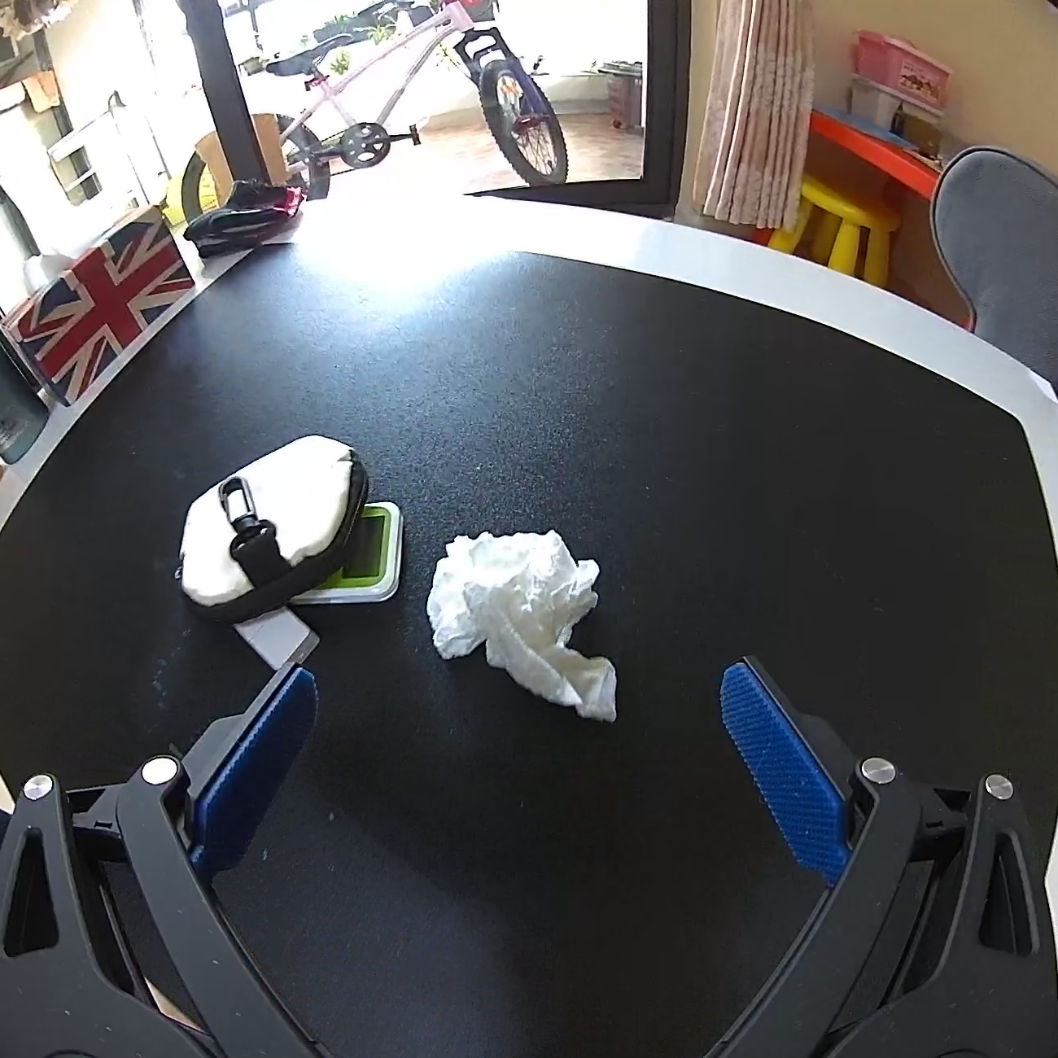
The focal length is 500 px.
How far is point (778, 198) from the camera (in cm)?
86.3
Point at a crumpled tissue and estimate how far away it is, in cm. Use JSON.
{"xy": [517, 607], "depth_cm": 13.6}
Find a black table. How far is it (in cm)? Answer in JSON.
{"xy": [761, 489], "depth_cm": 18.7}
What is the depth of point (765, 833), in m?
0.120
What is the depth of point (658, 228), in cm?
31.5
